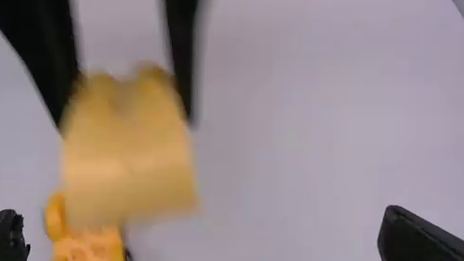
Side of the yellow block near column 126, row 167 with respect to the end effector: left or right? left
